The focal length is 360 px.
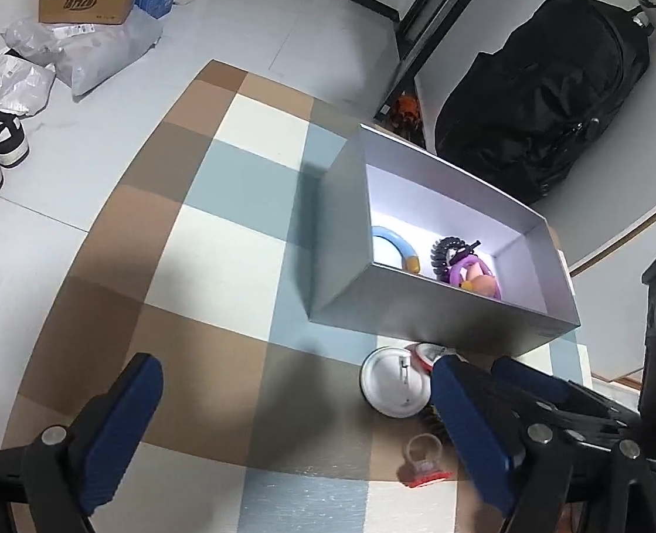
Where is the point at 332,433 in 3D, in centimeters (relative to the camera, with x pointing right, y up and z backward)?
(0.4, -8.2, -16.4)

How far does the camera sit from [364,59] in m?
1.405

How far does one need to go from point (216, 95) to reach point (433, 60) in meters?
1.248

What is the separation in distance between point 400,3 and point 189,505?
8.483ft

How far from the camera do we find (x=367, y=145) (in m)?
0.206

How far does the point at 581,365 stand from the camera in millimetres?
294

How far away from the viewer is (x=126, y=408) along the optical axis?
0.077 metres

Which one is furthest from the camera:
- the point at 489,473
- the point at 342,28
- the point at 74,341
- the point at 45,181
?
the point at 342,28

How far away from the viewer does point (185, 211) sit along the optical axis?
18.6cm

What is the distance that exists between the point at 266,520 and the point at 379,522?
5.9 cm

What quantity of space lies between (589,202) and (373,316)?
49.0 cm

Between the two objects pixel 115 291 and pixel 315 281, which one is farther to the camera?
pixel 315 281

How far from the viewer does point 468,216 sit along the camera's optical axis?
0.260m

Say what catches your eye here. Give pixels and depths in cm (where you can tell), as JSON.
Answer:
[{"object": "checked cloth", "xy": [208, 244], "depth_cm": 18.4}, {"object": "blue ring bracelet", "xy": [398, 244]}, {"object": "grey open box", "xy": [442, 322], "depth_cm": 19.3}, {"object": "black backpack", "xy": [541, 100], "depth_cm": 41.5}]

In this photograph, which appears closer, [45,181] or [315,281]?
[315,281]

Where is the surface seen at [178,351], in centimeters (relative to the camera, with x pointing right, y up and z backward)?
(-6.7, -3.9, -15.0)

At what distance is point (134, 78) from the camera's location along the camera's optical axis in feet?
2.557

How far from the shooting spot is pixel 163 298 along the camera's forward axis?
15.9 centimetres
